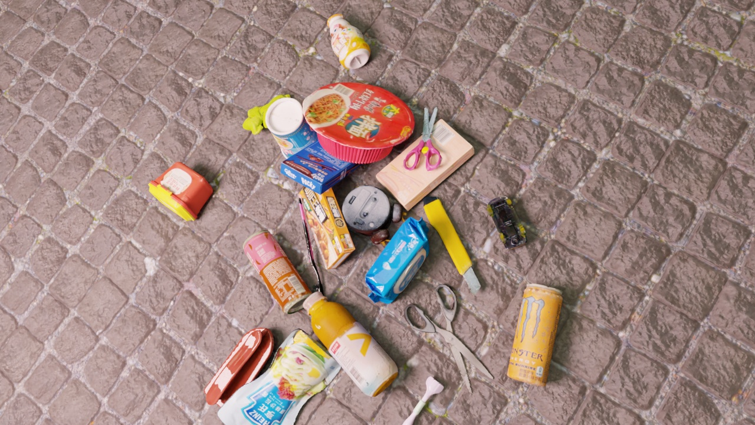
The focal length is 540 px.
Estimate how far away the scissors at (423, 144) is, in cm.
94.4
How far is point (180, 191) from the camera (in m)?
0.969
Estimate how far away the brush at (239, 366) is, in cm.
89.8
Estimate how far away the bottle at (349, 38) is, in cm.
103.2
